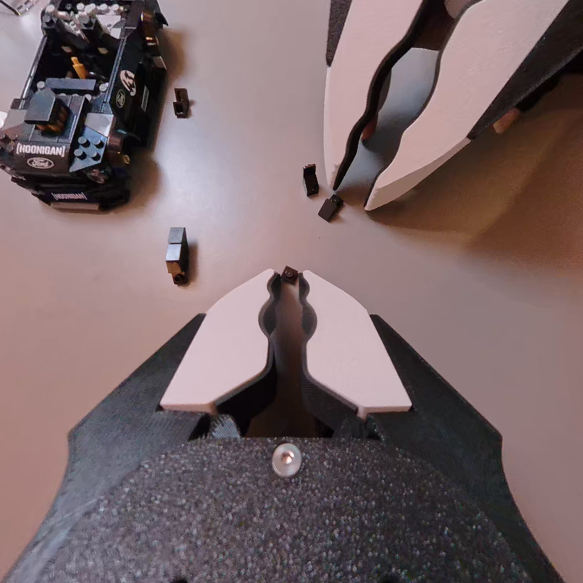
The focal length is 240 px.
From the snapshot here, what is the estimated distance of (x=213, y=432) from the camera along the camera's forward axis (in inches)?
2.22

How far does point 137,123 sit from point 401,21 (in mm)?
160

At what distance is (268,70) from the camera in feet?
0.587

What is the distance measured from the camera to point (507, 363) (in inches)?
5.27

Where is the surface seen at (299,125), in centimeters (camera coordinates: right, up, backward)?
(0.5, 11.5, -16.9)

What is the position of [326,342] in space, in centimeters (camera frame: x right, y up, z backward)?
(1.2, -1.7, -8.2)

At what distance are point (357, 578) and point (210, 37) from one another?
0.289 meters

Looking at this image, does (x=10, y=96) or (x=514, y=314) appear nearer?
(x=514, y=314)

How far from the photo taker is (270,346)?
80 millimetres

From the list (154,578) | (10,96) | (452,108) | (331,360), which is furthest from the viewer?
(10,96)

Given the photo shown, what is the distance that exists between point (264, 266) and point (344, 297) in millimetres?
63

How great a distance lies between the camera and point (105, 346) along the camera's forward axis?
0.143 meters

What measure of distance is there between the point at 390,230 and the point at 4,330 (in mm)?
241

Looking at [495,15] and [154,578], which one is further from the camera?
[495,15]

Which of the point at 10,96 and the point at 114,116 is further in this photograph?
the point at 10,96

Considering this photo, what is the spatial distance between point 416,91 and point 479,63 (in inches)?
3.93

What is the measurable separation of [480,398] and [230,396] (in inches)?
5.44

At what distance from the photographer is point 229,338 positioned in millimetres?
83

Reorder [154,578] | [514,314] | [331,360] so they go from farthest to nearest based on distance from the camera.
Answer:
[514,314]
[331,360]
[154,578]

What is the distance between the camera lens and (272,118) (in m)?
0.171

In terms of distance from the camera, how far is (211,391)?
0.066 meters

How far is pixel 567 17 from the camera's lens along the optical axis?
0.250 ft

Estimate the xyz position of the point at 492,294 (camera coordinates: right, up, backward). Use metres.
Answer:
(0.116, -0.002, -0.141)

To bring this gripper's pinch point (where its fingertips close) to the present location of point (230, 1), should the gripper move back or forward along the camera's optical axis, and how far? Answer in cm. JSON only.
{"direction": "forward", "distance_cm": 5.0}

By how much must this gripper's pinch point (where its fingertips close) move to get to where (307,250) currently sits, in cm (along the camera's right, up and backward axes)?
(1.1, 1.6, -0.7)

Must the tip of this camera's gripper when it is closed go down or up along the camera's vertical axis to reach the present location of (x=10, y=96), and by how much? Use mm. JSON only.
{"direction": "up", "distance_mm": 136}

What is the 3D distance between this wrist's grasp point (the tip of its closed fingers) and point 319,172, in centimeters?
7.4
